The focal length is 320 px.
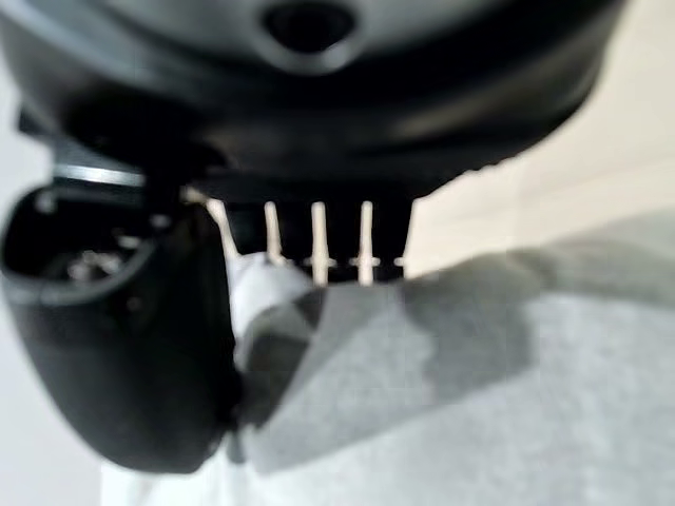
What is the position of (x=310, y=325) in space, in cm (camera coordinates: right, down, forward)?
(-1.0, 2.4, 12.3)

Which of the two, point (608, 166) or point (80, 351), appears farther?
point (608, 166)

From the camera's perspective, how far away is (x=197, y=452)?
10.3cm

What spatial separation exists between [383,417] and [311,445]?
27mm

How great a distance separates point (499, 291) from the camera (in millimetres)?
120

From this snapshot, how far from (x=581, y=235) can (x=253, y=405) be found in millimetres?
166

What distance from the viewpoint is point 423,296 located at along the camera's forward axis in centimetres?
12.4

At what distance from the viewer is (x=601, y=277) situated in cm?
10.7

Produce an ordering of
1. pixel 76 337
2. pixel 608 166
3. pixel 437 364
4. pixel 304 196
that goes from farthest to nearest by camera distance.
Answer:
pixel 608 166 → pixel 437 364 → pixel 304 196 → pixel 76 337

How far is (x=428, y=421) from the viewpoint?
0.108m

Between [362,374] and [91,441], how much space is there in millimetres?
83

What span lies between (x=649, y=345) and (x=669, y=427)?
0.024 m

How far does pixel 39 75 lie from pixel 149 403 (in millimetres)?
75

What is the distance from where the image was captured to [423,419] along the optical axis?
10.9 centimetres

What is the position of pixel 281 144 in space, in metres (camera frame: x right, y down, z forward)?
(-0.011, -0.023, 0.061)

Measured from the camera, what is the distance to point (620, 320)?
10.4cm

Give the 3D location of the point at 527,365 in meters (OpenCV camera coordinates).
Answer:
(0.065, 0.035, 0.108)

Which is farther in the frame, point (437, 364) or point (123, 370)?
point (437, 364)

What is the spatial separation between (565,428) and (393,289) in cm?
6.9

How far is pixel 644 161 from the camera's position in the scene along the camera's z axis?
271 millimetres

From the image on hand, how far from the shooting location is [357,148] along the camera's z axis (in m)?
0.062

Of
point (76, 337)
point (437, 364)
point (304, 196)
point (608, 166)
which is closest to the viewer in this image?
point (76, 337)

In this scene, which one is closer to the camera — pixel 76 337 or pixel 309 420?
pixel 76 337
